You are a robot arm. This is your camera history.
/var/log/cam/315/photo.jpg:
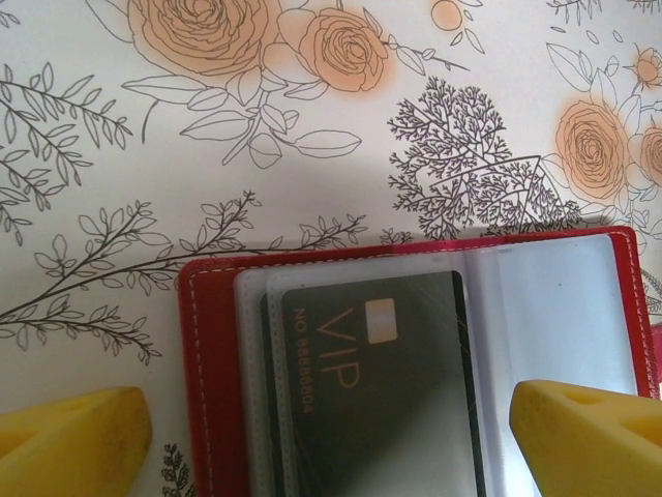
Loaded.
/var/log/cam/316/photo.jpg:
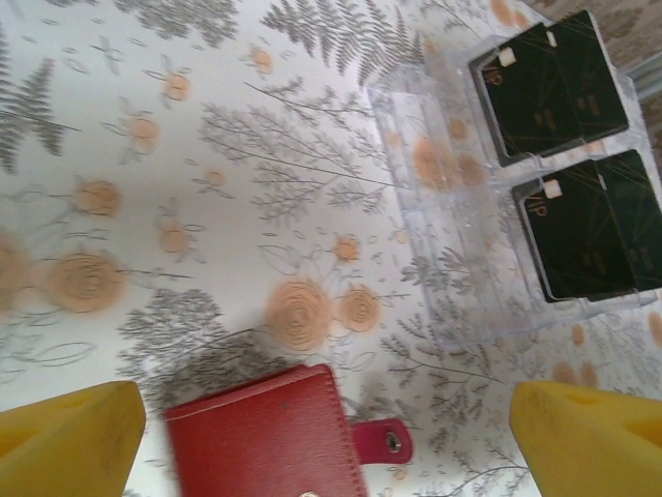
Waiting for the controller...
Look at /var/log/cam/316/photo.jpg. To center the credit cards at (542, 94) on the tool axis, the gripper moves five inches right and two inches up.
